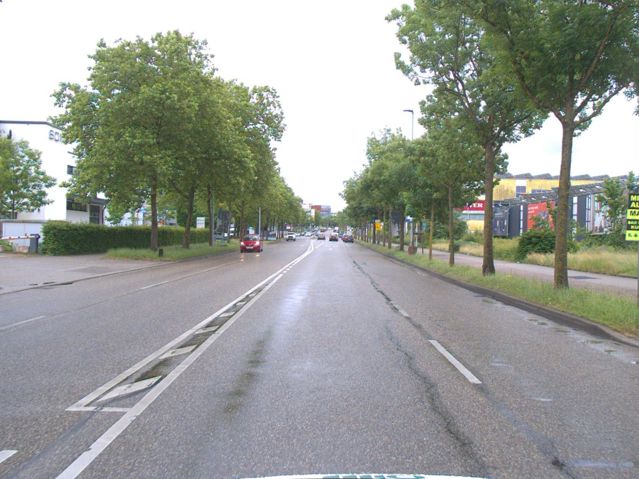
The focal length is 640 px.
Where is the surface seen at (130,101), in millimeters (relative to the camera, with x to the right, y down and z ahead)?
(-10284, -7163, 35482)

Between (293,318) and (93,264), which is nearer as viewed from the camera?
(293,318)

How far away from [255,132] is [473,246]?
2234cm

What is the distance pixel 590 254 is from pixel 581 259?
0.48 m

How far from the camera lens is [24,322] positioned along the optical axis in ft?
37.8

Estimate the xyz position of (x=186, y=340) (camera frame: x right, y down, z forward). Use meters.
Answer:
(-1.89, 1.37, 9.23)

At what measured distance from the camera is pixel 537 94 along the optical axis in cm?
1685

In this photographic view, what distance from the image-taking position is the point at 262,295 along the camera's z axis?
1578cm

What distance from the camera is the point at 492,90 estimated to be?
18.0 metres

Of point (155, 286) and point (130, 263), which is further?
point (130, 263)

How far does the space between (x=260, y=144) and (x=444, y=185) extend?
19.0 m

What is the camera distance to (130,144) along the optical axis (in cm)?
3309

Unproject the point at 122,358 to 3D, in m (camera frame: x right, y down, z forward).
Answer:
(-2.42, 1.39, 7.98)

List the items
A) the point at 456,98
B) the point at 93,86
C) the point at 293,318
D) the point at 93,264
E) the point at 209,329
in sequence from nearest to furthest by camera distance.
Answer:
the point at 209,329, the point at 293,318, the point at 456,98, the point at 93,264, the point at 93,86

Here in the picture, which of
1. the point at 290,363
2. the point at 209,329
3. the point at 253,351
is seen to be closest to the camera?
the point at 290,363

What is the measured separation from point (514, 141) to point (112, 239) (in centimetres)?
2975

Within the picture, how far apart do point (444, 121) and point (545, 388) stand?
24.4 m

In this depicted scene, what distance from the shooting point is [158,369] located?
7.17 m

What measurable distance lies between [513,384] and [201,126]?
36.0 meters

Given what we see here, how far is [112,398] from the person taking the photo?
6045 mm

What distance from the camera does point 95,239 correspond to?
4056 cm

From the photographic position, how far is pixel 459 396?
20.9 feet
